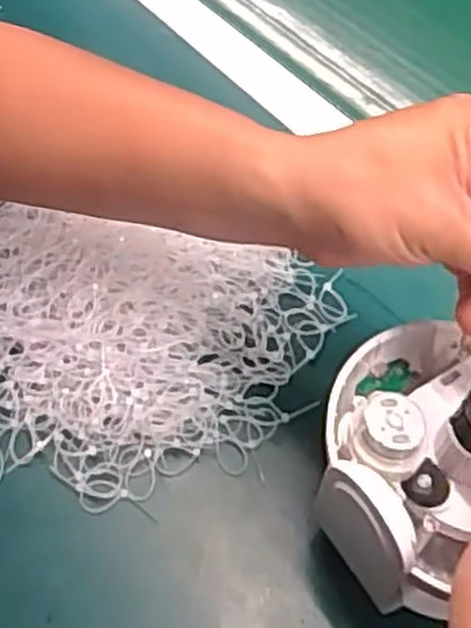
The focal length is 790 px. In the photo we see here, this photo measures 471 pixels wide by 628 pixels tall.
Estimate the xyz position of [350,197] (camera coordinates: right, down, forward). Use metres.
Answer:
(0.046, -0.048, 0.324)

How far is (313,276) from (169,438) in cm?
13.1

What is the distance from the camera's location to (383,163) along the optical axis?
0.321m

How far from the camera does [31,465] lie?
42.9cm

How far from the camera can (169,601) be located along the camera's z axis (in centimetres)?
41.0

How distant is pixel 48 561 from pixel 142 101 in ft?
0.748

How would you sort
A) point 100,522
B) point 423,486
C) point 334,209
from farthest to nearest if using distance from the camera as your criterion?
point 100,522 → point 423,486 → point 334,209

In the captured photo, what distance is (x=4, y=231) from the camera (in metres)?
0.484

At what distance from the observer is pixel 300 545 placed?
0.424 metres

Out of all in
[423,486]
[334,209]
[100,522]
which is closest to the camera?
[334,209]

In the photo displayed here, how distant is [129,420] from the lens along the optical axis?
434mm

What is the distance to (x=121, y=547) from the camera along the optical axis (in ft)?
1.370

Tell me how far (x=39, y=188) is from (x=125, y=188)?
0.053 metres

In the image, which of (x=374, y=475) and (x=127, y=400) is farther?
(x=127, y=400)

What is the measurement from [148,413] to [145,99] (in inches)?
6.61

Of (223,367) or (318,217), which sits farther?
(223,367)

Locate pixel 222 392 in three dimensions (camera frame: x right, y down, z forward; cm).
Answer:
(-0.9, 4.0, 44.9)

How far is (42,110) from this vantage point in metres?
0.368

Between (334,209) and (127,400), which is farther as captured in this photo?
(127,400)

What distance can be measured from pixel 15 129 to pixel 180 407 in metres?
0.171

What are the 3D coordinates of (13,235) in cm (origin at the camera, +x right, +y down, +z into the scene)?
(-13.8, -4.8, 48.1)

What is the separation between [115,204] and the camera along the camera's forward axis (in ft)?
1.243

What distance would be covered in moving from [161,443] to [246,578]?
7.3 cm
